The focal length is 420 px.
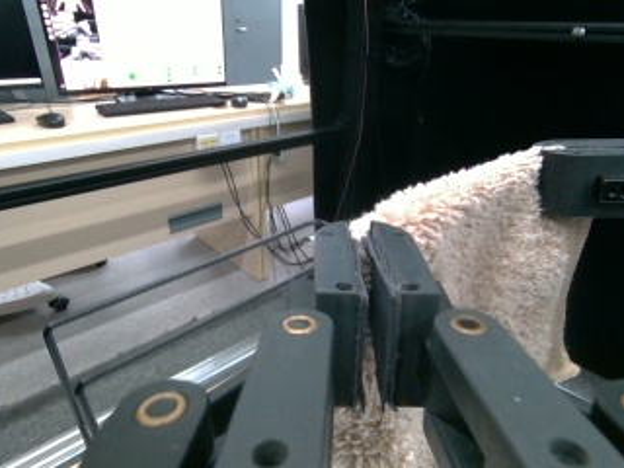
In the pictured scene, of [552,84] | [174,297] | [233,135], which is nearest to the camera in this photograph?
[552,84]

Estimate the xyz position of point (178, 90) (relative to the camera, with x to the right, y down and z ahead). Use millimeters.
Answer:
(-527, -567, 1674)

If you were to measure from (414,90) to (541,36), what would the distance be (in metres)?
0.46

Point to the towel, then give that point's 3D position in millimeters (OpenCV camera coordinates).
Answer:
[496, 242], at (72, 3, 164)

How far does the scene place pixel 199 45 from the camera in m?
1.64

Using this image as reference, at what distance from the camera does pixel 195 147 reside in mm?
1411

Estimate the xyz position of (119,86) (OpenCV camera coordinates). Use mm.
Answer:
(-693, -532, 1528)

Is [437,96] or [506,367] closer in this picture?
[506,367]

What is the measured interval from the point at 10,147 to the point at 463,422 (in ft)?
4.30

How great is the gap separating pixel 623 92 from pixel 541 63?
211 millimetres

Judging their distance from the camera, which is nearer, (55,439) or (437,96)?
(55,439)

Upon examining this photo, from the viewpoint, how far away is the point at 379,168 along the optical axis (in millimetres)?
1533

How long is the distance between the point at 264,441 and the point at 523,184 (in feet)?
0.48

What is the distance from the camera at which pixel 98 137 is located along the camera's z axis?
120.6 centimetres

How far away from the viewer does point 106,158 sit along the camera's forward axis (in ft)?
4.03

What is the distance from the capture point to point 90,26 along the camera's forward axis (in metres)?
1.40

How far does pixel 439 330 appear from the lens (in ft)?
0.23

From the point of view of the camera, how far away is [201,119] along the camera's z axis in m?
1.42
